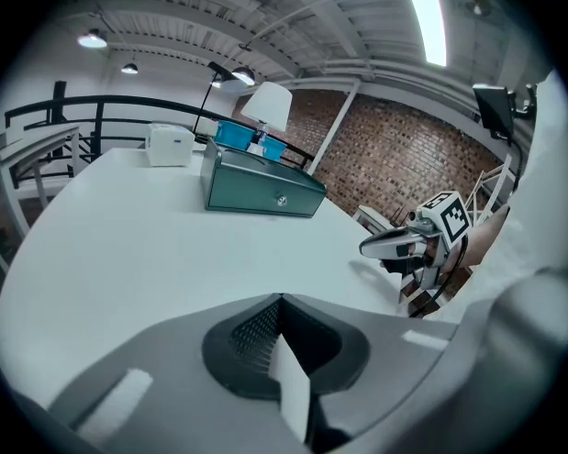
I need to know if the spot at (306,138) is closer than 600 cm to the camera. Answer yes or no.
Yes.
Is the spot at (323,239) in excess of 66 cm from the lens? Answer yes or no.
No.
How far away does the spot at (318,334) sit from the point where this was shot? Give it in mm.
About 66 mm from the camera.
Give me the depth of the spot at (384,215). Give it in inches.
The depth is 82.7 in.
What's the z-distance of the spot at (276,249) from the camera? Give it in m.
0.194 m from the camera.
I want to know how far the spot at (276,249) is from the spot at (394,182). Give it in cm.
My estimate is 269.8 cm.
